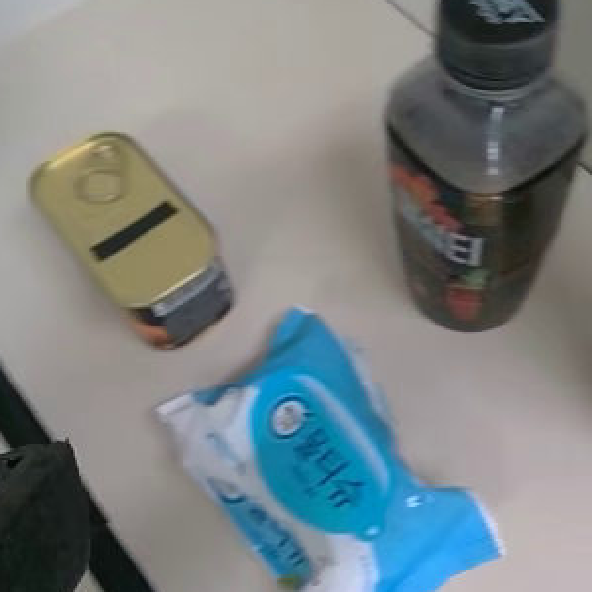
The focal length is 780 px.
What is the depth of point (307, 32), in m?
0.453
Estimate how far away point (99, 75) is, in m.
0.445
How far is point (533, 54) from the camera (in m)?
0.240
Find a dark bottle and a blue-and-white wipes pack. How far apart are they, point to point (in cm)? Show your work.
Dark bottle: pixel (488, 132), depth ~ 26.2 cm
Blue-and-white wipes pack: pixel (288, 443), depth ~ 30.6 cm
Gap across the image ~ 13.1 cm
Depth gap = 30.6 - 26.2 = 4.4 cm
Straight-line distance = sqrt(gap across the image**2 + depth gap**2) = sqrt(13.1**2 + 4.4**2) = 13.8 cm
